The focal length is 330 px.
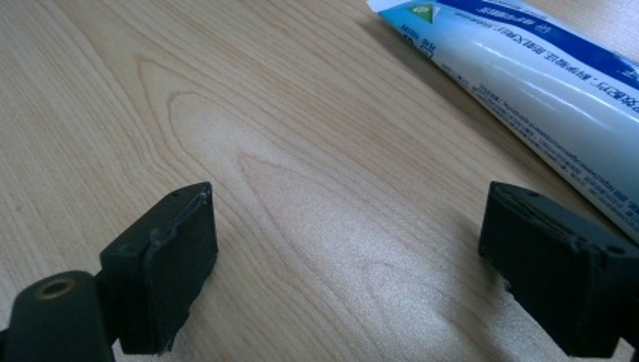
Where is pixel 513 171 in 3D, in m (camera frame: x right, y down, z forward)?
(0.068, -0.003, 0.115)

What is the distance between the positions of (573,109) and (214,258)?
116 millimetres

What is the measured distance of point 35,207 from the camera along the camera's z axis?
11.0 centimetres

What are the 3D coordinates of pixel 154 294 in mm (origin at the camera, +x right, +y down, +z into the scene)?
(-30, 21, 60)

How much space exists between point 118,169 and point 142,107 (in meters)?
0.03

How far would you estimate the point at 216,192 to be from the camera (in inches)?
4.41

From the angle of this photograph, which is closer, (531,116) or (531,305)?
(531,305)

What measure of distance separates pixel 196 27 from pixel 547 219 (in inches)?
6.18

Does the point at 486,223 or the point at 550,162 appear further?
the point at 550,162

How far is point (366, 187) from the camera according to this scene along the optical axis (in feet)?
0.37

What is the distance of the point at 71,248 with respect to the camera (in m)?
0.10

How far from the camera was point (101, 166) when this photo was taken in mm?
117

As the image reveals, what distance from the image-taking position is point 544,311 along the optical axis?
0.219 feet

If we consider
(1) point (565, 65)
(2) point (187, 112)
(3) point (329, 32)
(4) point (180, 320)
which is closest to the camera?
(4) point (180, 320)

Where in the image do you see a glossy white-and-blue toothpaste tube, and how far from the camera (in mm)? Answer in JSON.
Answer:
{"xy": [528, 83], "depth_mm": 105}

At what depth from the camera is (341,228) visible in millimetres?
105

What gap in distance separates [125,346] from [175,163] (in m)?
0.07

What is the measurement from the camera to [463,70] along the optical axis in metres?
0.12
